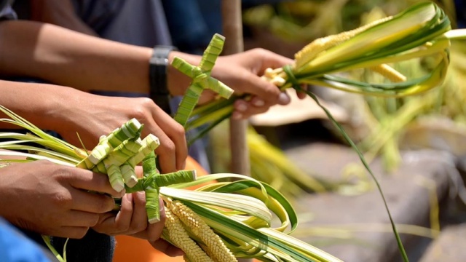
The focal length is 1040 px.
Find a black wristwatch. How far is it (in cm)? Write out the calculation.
Position in the image: (160, 76)
Edge pixels: (159, 45), (163, 110)
Size in the image = √((163 - 159)² + (110 - 45)²) = 65 px
Physical size ≈ 6.0 cm
Distance from the camera = focal length × physical size / size in the image = 1040 × 6.0 / 65 = 96.0 cm
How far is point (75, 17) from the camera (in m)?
1.075
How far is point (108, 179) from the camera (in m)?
0.714
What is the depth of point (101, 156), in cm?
71.2
